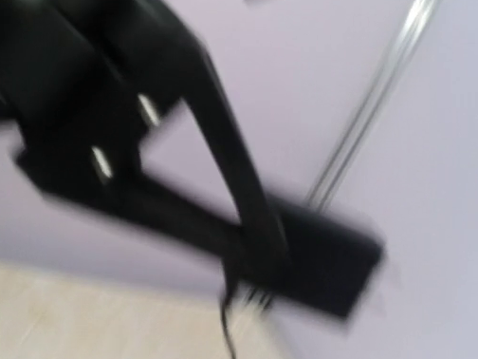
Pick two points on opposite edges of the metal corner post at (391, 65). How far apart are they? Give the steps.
True size ≈ 4.0 cm
Opposite edges: (381, 60), (402, 71)
Apparent size = √((402 - 381)² + (71 - 60)²) = 24 px
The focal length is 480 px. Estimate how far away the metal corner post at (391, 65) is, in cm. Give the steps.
Distance = focal length · true size / apparent size = 480 · 4.0 / 24 = 80.0 cm
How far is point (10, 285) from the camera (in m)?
0.601
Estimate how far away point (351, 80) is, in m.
0.784
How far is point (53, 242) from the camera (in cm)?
70.7
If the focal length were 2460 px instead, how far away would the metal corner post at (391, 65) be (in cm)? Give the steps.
Distance = focal length · true size / apparent size = 2460 · 4.0 / 24 = 410.0 cm
